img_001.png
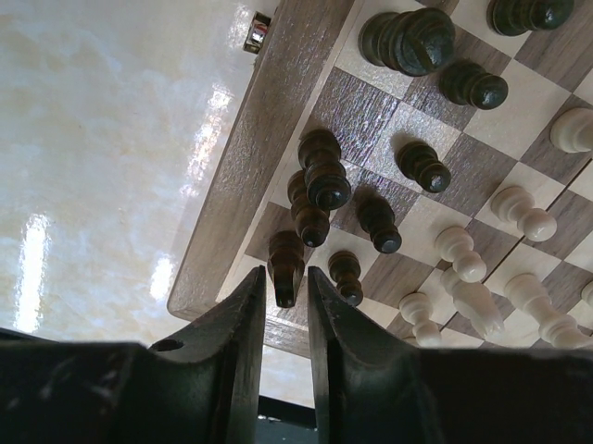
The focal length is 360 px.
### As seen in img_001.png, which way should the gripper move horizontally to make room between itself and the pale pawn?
Left

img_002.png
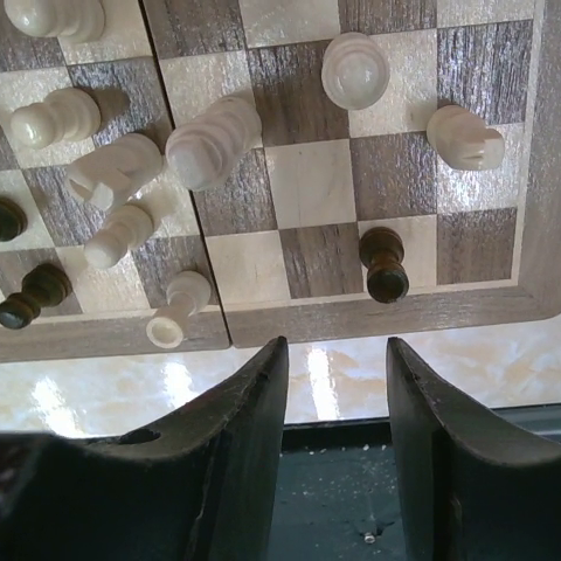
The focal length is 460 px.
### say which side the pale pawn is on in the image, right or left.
Left

